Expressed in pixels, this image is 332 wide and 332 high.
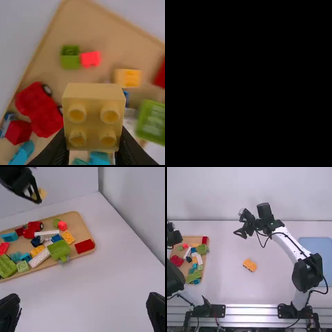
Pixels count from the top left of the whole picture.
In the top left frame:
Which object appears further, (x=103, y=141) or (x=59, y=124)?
(x=59, y=124)

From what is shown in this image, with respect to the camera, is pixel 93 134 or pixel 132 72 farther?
pixel 132 72

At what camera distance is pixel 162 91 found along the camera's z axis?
0.249 meters

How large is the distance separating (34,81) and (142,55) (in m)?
0.211

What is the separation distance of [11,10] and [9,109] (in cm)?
18.5

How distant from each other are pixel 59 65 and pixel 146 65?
6.54 inches

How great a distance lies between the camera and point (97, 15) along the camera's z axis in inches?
9.65

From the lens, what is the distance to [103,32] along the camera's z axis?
247 millimetres

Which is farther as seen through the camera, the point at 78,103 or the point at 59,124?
the point at 59,124

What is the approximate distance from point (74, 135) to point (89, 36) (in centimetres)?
21.0

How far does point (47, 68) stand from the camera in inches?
10.10

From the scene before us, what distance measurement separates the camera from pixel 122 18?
9.40 inches

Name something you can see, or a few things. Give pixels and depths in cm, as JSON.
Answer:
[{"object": "yellow block", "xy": [94, 113], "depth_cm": 6.7}]

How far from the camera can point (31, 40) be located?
25.8cm

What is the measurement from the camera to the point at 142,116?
0.702ft

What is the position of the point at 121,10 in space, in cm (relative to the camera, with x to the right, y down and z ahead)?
(7.3, -13.6, 24.6)

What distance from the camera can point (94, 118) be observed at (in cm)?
6.8

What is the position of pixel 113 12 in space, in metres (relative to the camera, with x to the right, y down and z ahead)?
(0.056, -0.127, 0.239)
